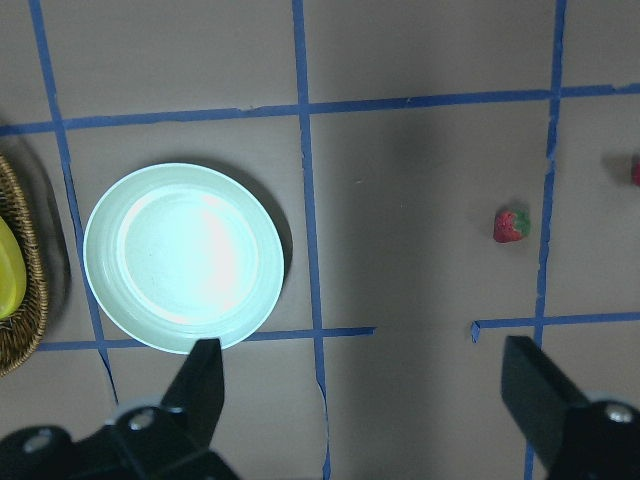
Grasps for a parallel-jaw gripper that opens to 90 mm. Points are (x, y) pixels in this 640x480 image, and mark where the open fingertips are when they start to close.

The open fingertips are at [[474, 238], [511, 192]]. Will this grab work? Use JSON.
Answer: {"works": false, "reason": "slips"}

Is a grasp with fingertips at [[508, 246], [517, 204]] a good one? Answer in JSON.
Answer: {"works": true}

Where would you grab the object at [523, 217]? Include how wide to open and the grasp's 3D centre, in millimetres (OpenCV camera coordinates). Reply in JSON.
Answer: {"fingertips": [[491, 249], [526, 203]], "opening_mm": 57, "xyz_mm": [181, -11, 468]}

